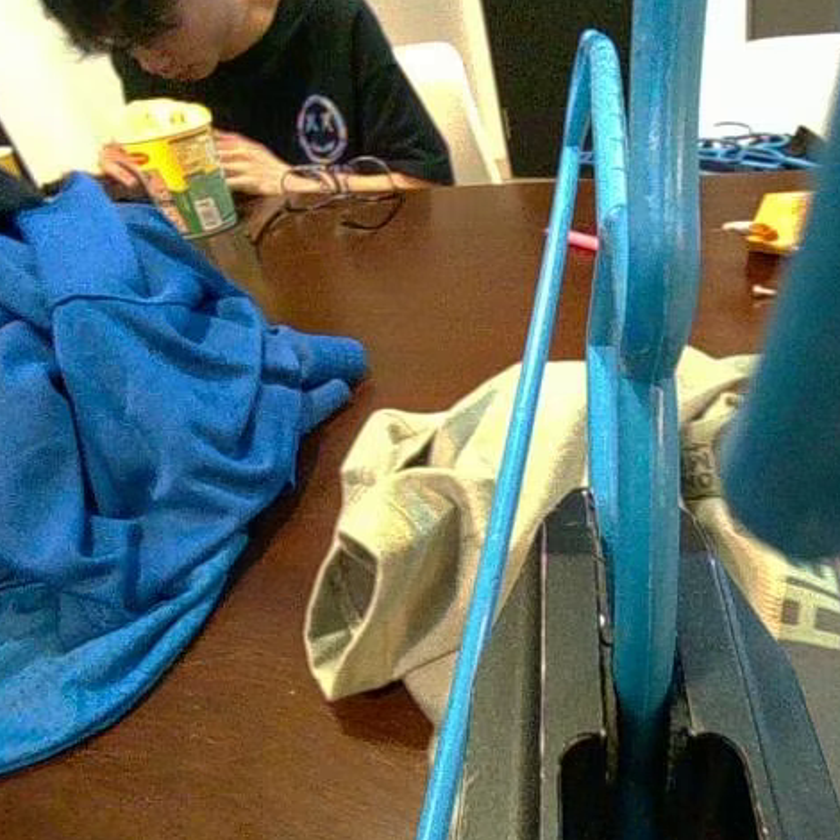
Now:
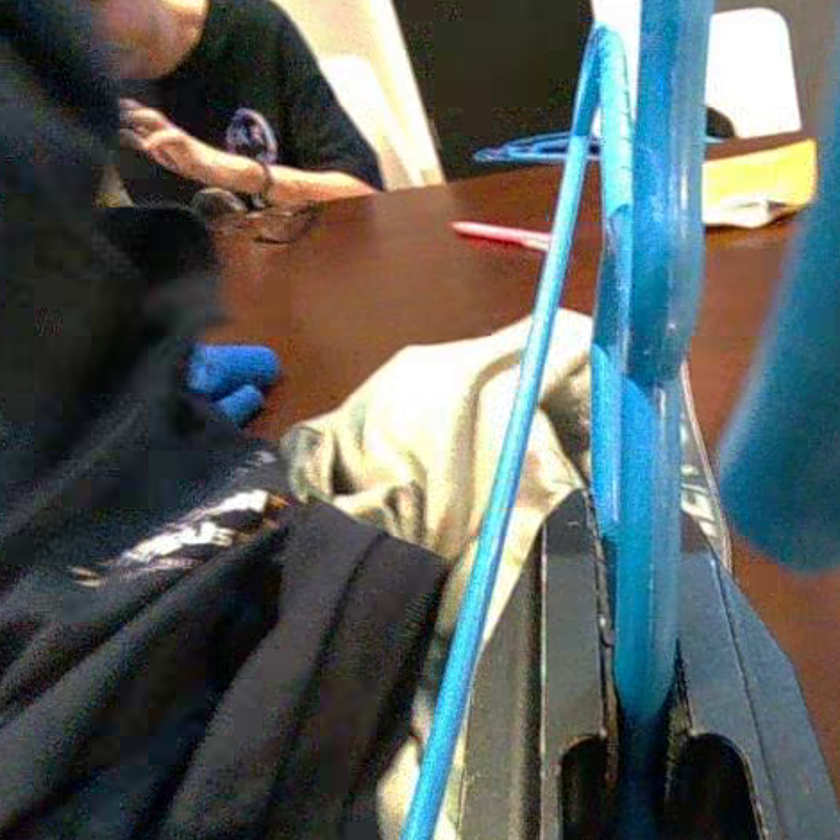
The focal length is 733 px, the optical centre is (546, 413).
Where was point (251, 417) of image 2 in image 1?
[338, 411]
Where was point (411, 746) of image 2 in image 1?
hidden
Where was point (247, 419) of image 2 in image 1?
[335, 412]
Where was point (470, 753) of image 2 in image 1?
on the gripper
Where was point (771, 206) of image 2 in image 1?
out of view
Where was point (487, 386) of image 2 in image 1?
hidden
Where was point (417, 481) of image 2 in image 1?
hidden
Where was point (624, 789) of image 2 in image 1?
on the gripper
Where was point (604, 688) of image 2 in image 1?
on the gripper
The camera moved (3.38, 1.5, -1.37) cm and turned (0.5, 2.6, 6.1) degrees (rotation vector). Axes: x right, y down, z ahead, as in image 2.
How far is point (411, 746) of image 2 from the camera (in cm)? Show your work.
Same point in image 1: hidden, so can't triangulate
Depth: about 18.2 cm
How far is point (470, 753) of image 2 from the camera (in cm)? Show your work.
Same point in image 1: it moves with the camera, so can't triangulate
Depth: about 6.8 cm
